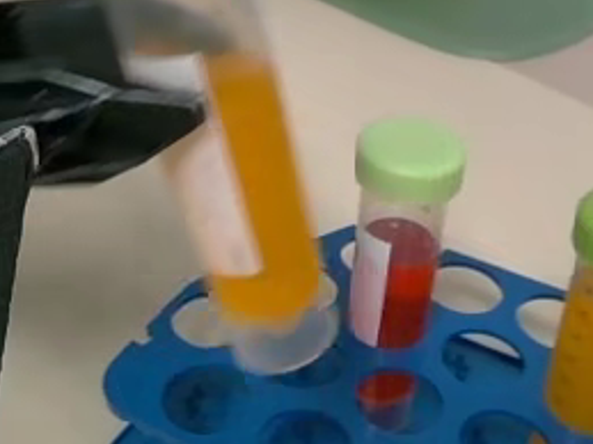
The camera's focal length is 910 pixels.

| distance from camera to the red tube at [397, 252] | 29.1 centimetres |
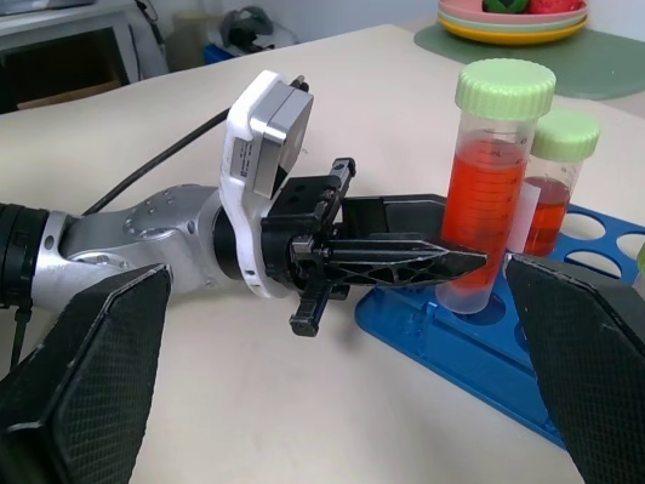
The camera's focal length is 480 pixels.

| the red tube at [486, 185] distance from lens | 20.0 centimetres |
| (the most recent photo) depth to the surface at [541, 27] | 62.5 centimetres |
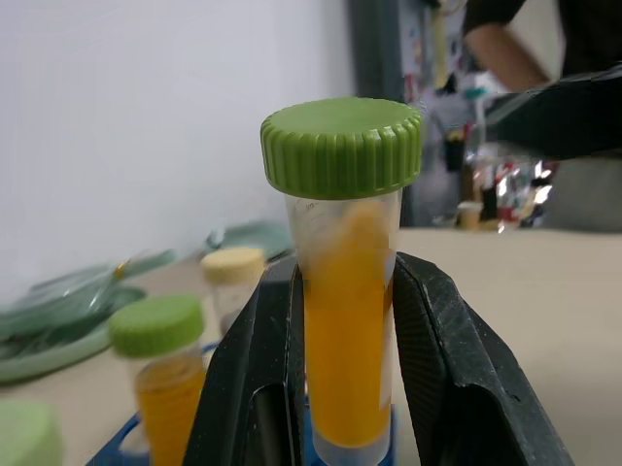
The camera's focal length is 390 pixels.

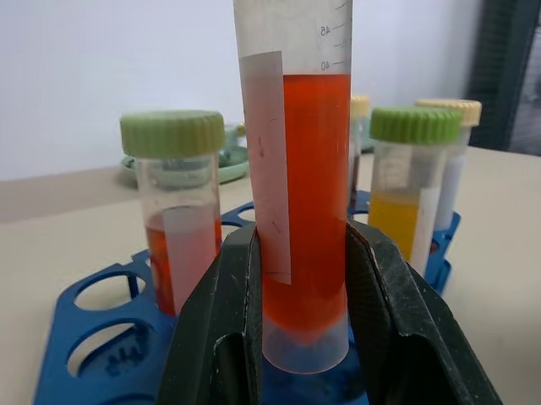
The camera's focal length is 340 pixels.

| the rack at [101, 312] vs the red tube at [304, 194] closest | The red tube |
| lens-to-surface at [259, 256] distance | 9.0 centimetres |
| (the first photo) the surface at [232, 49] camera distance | 18.0 centimetres |
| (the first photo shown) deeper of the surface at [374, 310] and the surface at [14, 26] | The surface at [374, 310] |
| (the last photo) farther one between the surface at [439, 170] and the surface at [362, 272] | The surface at [439, 170] |
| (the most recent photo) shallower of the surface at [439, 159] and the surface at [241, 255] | The surface at [241, 255] |
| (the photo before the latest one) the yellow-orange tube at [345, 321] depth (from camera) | 9.0 centimetres |
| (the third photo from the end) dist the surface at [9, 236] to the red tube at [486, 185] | 23.8 centimetres |
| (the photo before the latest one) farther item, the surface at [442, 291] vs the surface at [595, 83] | The surface at [595, 83] |
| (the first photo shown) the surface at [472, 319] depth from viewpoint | 32.6 centimetres |
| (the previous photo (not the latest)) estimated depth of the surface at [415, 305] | 7.5 centimetres |
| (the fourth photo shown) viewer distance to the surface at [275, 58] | 7.3 centimetres |
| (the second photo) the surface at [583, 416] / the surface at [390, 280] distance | 14.8 centimetres |
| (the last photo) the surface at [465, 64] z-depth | 104.8 centimetres |
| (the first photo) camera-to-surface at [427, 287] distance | 30.2 centimetres |
